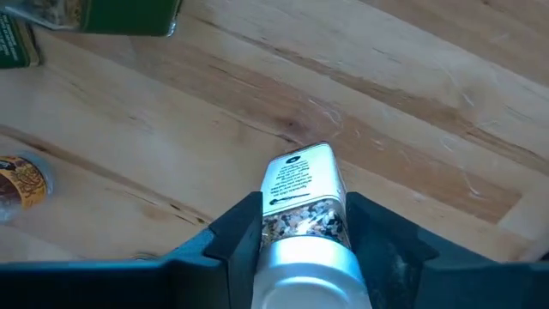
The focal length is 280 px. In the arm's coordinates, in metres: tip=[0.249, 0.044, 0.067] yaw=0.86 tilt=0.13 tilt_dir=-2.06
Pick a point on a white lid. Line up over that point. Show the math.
White lid: pixel (310, 273)
Where the gripper would land: (306, 202)
Offset right in the picture ≈ 0.003 m
Offset up in the picture ≈ -0.010 m
Picture right, in the arm's axes = (cos(yaw), sin(yaw)) = (cos(0.86), sin(0.86)) = (0.652, 0.758)
Picture up, in the arm's axes = (-sin(yaw), cos(yaw)) = (-0.758, 0.652)
Move = offset right × picture right + offset up × picture up = 0.003 × (0.652, 0.758) + (-0.010) × (-0.758, 0.652) = (0.010, -0.004) m
Goal = tip + move = (0.249, 0.044) + (0.010, -0.004) = (0.259, 0.040) m
Distance to move = √(0.010² + (-0.004)²) = 0.011 m
Lined up before the move (within 0.02 m)? 0.011 < 0.02, so yes
